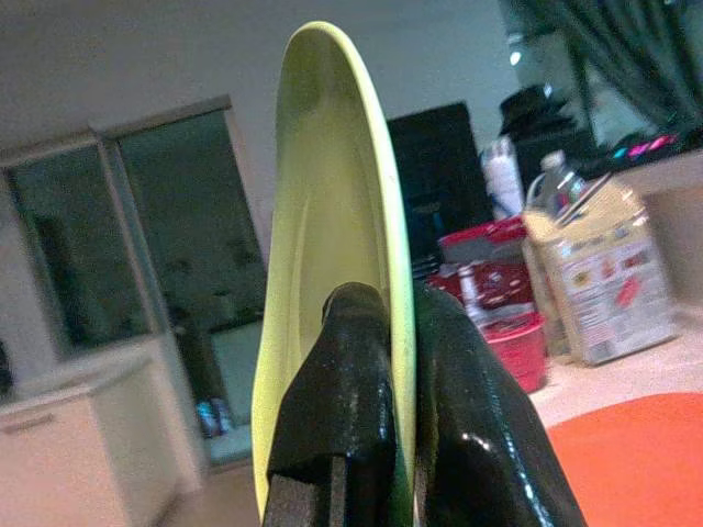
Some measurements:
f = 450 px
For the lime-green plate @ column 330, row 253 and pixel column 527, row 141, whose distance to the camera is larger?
pixel column 527, row 141

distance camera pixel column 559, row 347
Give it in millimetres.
616

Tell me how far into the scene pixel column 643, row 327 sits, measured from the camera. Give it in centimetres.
57.2

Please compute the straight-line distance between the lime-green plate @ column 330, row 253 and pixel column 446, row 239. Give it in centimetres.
62.1

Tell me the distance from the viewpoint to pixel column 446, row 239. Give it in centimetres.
76.6

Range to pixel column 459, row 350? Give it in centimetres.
6.5

